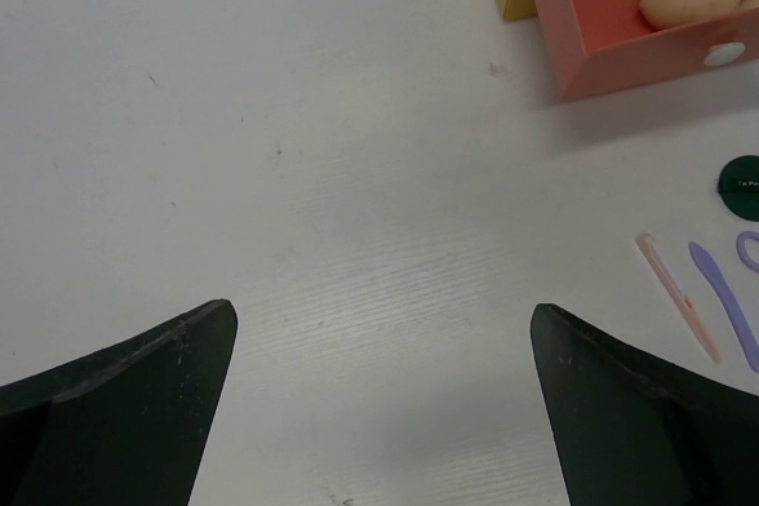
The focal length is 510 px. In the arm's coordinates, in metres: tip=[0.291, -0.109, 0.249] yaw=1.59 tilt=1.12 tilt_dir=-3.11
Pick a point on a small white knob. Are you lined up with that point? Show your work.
Small white knob: pixel (723, 53)
Spot straight below the gripper: (404, 349)
Gap right in the image ~ 0.193 m
Gap up in the image ~ 0.168 m
Image right, in the arm's axes = (cos(yaw), sin(yaw)) = (cos(1.59), sin(1.59)) = (-0.019, 1.000)
Image up, in the arm's axes = (-sin(yaw), cos(yaw)) = (-1.000, -0.019)
Move = gap right * image right + gap up * image up = 0.193 * (-0.019, 1.000) + 0.168 * (-1.000, -0.019) = (-0.172, 0.190) m
New position = tip + move = (0.291, -0.109) + (-0.172, 0.190) = (0.119, 0.081) m
Distance to move = sqrt((-0.172)**2 + 0.190**2) = 0.256 m
Lined up (within 0.02 m)? 0.256 >= 0.02, so no
